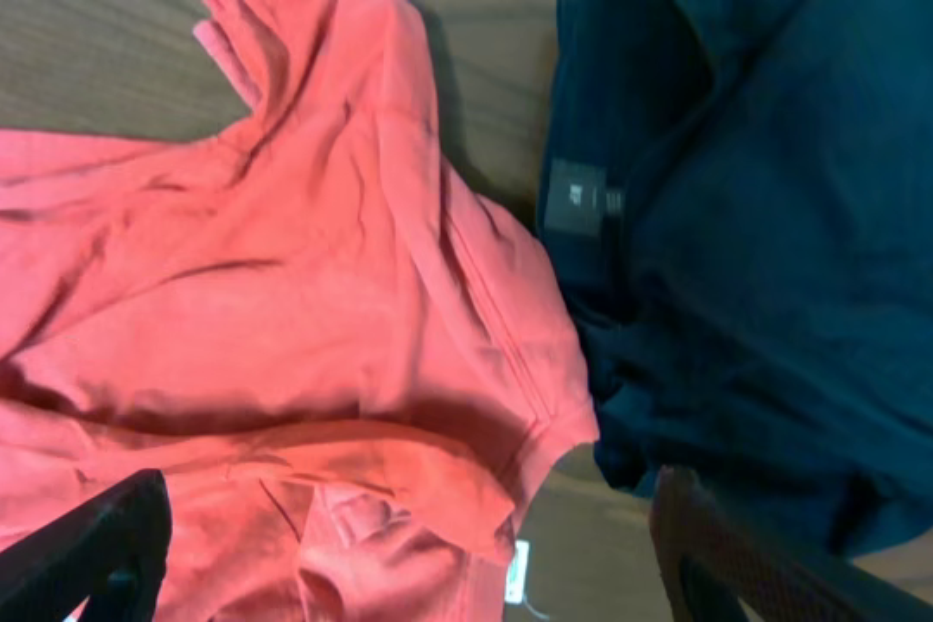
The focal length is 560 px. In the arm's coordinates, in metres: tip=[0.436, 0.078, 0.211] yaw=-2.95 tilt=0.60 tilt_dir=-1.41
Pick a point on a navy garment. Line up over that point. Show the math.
Navy garment: pixel (766, 111)
Where the gripper would land: (398, 444)
Error right in the picture ≈ 0.167 m
Error up in the picture ≈ 0.153 m
Picture right, in the arm's axes = (cos(yaw), sin(yaw)) = (cos(-2.95), sin(-2.95)) = (-0.982, -0.190)
Picture up, in the arm's axes = (-sin(yaw), cos(yaw)) = (0.190, -0.982)
Move = error right × picture right + error up × picture up = 0.167 × (-0.982, -0.190) + 0.153 × (0.190, -0.982) = (-0.135, -0.182) m
New position = tip + move = (0.436, 0.078) + (-0.135, -0.182) = (0.301, -0.104) m
Distance to move = √((-0.135)² + (-0.182)²) = 0.227 m
Lined up to begin with (within 0.02 m)? 0.227 ≥ 0.02, so no
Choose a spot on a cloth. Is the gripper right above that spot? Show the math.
Cloth: pixel (244, 310)
Where the gripper would land: (398, 444)
Error right in the picture ≈ -0.088 m
Error up in the picture ≈ 0.071 m
Picture right, in the arm's axes = (cos(yaw), sin(yaw)) = (cos(-2.95), sin(-2.95)) = (-0.982, -0.190)
Picture up, in the arm's axes = (-sin(yaw), cos(yaw)) = (0.190, -0.982)
Move = error right × picture right + error up × picture up = -0.088 × (-0.982, -0.190) + 0.071 × (0.190, -0.982) = (0.100, -0.053) m
New position = tip + move = (0.436, 0.078) + (0.100, -0.053) = (0.536, 0.025) m
Distance to move = √(0.100² + (-0.053)²) = 0.113 m
Lined up (within 0.02 m)? 0.113 ≥ 0.02, so no
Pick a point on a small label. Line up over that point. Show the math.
Small label: pixel (517, 571)
Where the gripper would land: (398, 444)
Error right in the picture ≈ 0.066 m
Error up in the picture ≈ -0.070 m
Picture right, in the arm's axes = (cos(yaw), sin(yaw)) = (cos(-2.95), sin(-2.95)) = (-0.982, -0.190)
Picture up, in the arm's axes = (-sin(yaw), cos(yaw)) = (0.190, -0.982)
Move = error right × picture right + error up × picture up = 0.066 × (-0.982, -0.190) + (-0.070) × (0.190, -0.982) = (-0.078, 0.056) m
New position = tip + move = (0.436, 0.078) + (-0.078, 0.056) = (0.358, 0.134) m
Distance to move = √((-0.078)² + 0.056²) = 0.096 m
Lined up to begin with (within 0.02 m)? 0.096 ≥ 0.02, so no
